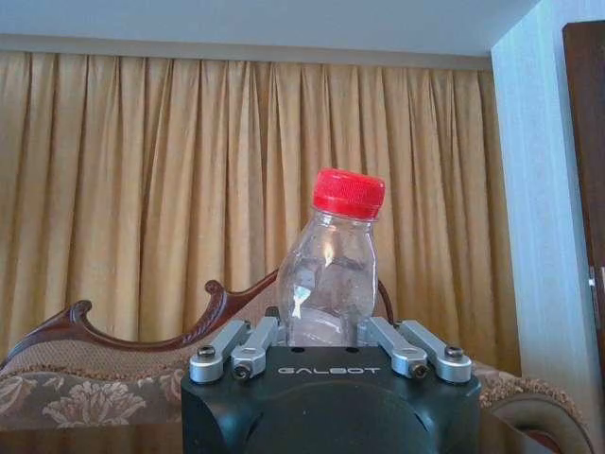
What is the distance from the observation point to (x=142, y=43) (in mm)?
2133

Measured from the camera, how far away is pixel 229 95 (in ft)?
7.561

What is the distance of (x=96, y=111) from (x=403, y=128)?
6.277 ft

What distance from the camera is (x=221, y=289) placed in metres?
1.650

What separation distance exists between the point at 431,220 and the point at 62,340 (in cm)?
207.7

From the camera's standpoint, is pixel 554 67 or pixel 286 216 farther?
pixel 286 216

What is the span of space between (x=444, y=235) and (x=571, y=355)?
0.939 metres

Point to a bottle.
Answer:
(331, 265)

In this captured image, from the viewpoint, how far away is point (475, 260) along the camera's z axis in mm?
2366

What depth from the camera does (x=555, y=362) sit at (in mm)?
1646

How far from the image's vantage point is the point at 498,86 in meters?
2.034

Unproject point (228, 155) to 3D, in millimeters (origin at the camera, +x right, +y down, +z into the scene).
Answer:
(-428, -451, 2264)

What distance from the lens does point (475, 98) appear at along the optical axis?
8.230ft

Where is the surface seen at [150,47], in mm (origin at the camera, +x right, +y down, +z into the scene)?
(-879, -1082, 2187)

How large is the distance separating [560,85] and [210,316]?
184.4cm

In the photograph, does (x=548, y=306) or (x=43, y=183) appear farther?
(x=43, y=183)

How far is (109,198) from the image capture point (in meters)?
2.163

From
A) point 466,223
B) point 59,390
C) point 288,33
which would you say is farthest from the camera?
point 466,223
